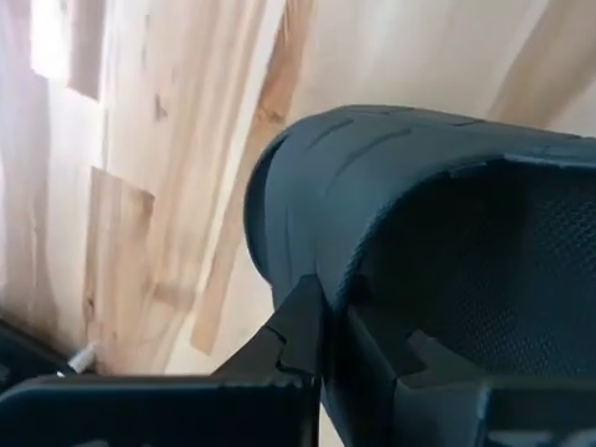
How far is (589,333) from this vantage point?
12.6cm

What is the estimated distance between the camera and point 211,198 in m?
0.230

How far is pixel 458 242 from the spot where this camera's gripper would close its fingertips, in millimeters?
51

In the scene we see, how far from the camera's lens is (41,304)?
326 mm

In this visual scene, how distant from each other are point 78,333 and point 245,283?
6.83 inches

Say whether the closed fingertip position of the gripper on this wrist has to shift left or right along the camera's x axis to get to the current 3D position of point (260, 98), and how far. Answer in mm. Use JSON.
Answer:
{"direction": "left", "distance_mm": 29}

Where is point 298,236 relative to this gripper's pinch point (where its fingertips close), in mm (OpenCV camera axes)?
(-10, -16, 4)

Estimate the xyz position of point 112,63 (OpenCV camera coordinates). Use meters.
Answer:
(-0.099, -0.085, 0.214)

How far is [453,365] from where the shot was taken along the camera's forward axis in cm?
6.1

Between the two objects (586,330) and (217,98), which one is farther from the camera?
(217,98)

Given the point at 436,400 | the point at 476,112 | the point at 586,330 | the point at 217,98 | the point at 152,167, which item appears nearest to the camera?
the point at 436,400

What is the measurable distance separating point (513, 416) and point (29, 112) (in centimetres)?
29.3

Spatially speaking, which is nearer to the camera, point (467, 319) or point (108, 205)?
point (467, 319)

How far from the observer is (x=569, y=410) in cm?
3.4

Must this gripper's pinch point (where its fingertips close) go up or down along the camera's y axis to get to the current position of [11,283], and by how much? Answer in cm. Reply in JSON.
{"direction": "down", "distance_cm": 2.9}

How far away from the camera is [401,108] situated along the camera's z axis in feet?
0.535

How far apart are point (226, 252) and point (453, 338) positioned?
0.146 m

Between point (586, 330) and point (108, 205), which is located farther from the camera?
point (108, 205)

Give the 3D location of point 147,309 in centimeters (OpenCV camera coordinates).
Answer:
(-10.9, 6.2, 28.8)

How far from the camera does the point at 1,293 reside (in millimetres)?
336

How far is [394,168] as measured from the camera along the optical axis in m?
0.085

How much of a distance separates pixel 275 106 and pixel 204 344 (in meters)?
0.177

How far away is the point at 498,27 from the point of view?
15.4 cm

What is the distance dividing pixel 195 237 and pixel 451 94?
0.161 meters

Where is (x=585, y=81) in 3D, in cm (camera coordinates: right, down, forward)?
(11.0, -5.4, 15.3)

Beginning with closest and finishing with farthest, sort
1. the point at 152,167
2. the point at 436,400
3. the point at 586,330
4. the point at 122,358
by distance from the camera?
1. the point at 436,400
2. the point at 586,330
3. the point at 152,167
4. the point at 122,358
